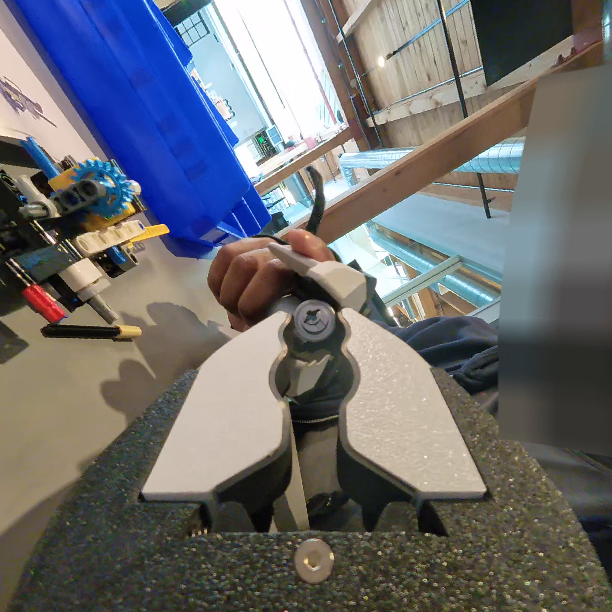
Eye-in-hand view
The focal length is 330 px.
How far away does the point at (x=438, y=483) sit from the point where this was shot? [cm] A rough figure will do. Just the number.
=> 6
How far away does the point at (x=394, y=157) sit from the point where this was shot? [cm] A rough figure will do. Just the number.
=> 434
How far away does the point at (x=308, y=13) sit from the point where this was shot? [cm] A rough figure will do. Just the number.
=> 525
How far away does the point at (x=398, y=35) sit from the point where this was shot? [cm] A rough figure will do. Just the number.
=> 449
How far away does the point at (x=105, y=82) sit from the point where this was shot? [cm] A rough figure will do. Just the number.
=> 35
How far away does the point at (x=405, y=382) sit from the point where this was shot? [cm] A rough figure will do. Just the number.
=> 9
